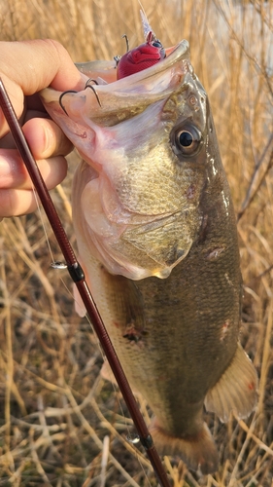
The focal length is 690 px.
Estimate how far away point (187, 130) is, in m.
0.410
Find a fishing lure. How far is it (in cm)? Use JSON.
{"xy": [132, 58], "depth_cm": 39.0}
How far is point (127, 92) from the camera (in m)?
0.385
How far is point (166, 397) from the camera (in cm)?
51.3
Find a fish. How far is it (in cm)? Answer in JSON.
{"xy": [161, 244], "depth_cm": 42.7}
